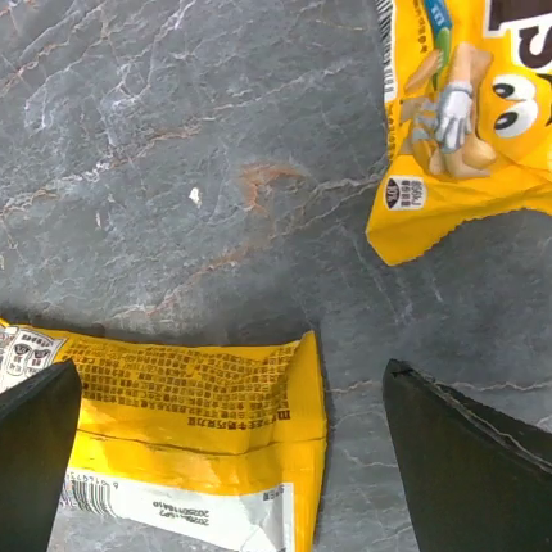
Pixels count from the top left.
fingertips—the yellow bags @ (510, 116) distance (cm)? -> 9.1
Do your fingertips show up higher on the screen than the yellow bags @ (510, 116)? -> no
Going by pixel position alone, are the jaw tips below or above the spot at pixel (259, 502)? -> above
